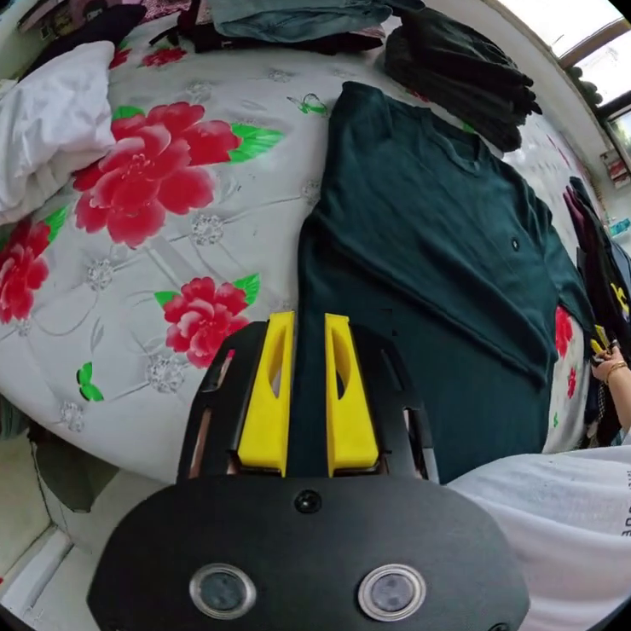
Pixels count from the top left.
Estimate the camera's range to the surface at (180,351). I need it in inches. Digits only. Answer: 9.1
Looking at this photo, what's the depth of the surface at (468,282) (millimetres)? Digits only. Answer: 331
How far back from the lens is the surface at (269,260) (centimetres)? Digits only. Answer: 27.1
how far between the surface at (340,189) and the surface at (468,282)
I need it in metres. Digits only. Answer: 0.241
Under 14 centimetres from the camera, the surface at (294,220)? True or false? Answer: false
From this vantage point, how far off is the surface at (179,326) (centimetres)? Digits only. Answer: 23.5
